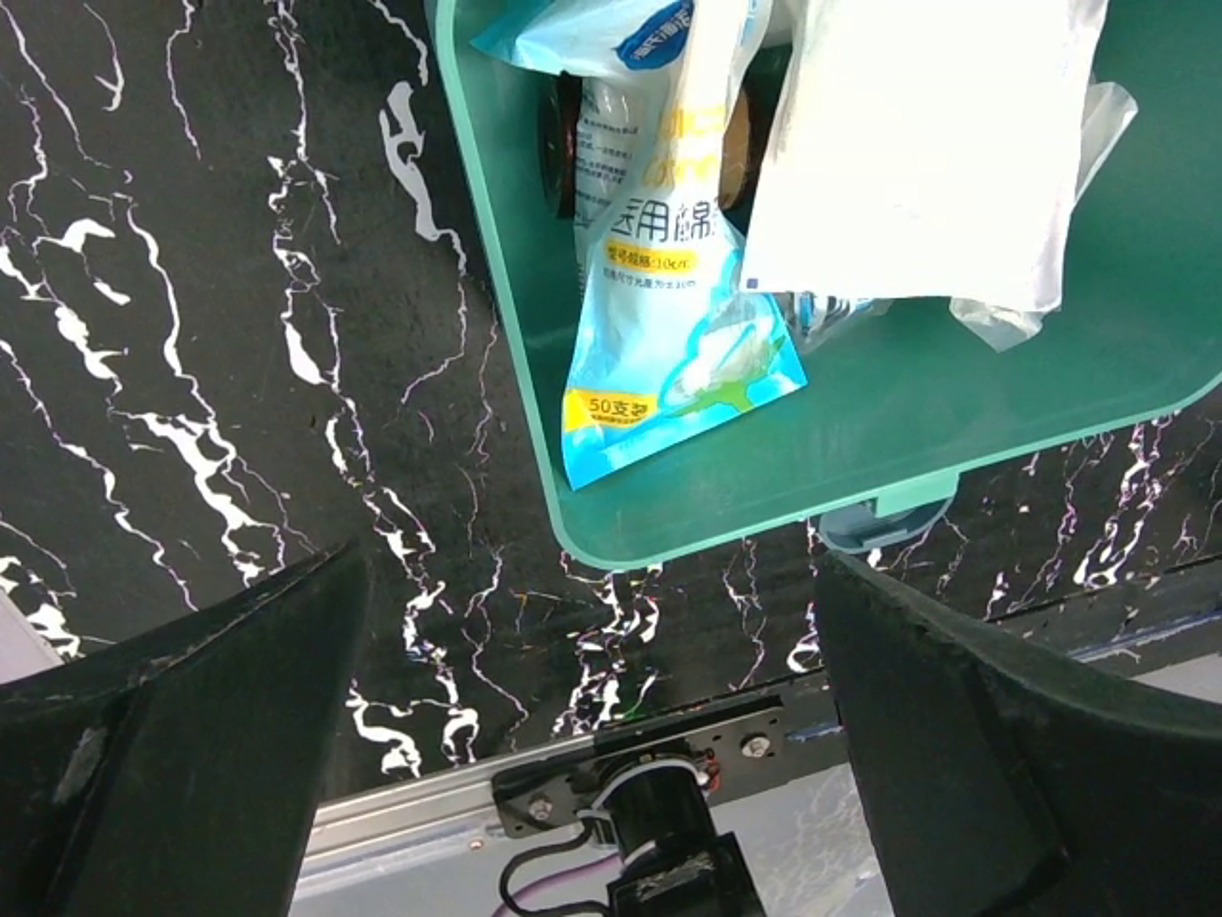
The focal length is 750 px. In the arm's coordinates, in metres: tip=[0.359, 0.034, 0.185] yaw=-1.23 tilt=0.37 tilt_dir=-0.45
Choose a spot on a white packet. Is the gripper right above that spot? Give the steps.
White packet: pixel (1110, 113)
Going straight down, the gripper lands at: (479, 266)
Offset right in the picture ≈ 0.158 m
Offset up in the picture ≈ 0.065 m
Picture right, in the arm's axes = (cos(yaw), sin(yaw)) = (cos(-1.23), sin(-1.23)) = (0.334, -0.942)
Picture up, in the arm's axes = (-sin(yaw), cos(yaw)) = (0.942, 0.334)
Move = offset right × picture right + offset up × picture up = 0.158 × (0.334, -0.942) + 0.065 × (0.942, 0.334) = (0.114, -0.127) m
New position = tip + move = (0.359, 0.034) + (0.114, -0.127) = (0.473, -0.093) m
Length of the move = √(0.114² + (-0.127)²) = 0.171 m
Lined up (within 0.02 m)? 0.171 ≥ 0.02, so no
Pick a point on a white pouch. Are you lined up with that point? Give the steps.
White pouch: pixel (919, 176)
Going straight down, the gripper lands at: (479, 266)
Offset right in the picture ≈ 0.111 m
Offset up in the picture ≈ 0.050 m
Picture right, in the arm's axes = (cos(yaw), sin(yaw)) = (cos(-1.23), sin(-1.23)) = (0.334, -0.942)
Picture up, in the arm's axes = (-sin(yaw), cos(yaw)) = (0.942, 0.334)
Move = offset right × picture right + offset up × picture up = 0.111 × (0.334, -0.942) + 0.050 × (0.942, 0.334) = (0.084, -0.088) m
New position = tip + move = (0.359, 0.034) + (0.084, -0.088) = (0.443, -0.054) m
Length of the move = √(0.084² + (-0.088)²) = 0.122 m
Lined up (within 0.02 m)? 0.122 ≥ 0.02, so no
